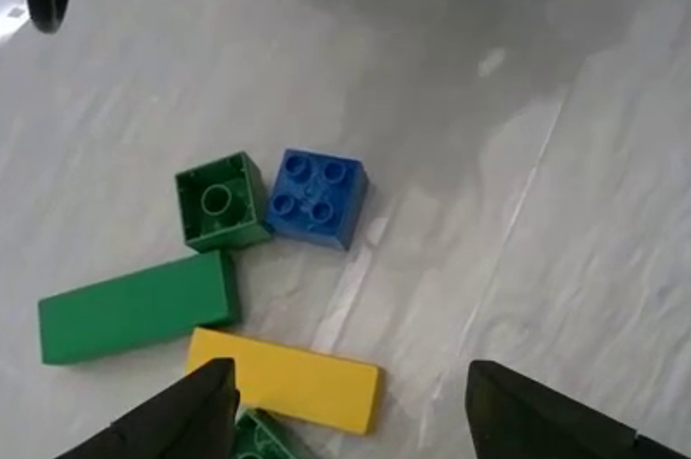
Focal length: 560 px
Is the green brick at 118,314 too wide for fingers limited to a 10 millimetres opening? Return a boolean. True
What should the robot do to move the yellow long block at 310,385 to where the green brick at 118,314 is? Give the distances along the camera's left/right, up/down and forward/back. Left: 80 millimetres, up: 25 millimetres, forward: 30 millimetres
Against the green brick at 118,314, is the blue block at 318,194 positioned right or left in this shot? Right
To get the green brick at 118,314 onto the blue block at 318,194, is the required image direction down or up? Up
